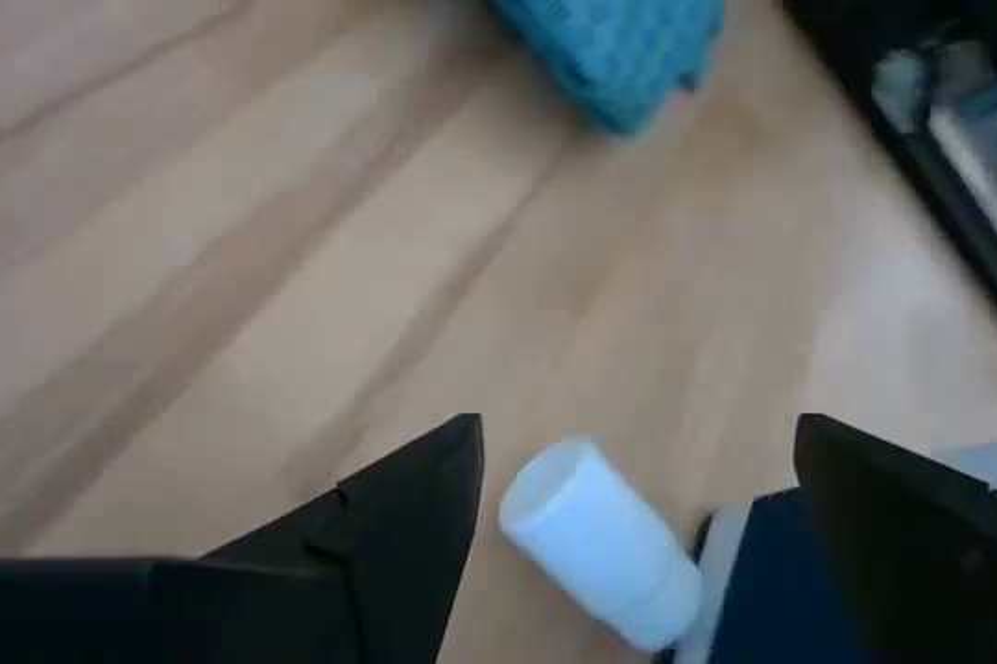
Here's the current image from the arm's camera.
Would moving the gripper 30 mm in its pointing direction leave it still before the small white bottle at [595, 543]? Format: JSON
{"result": true}
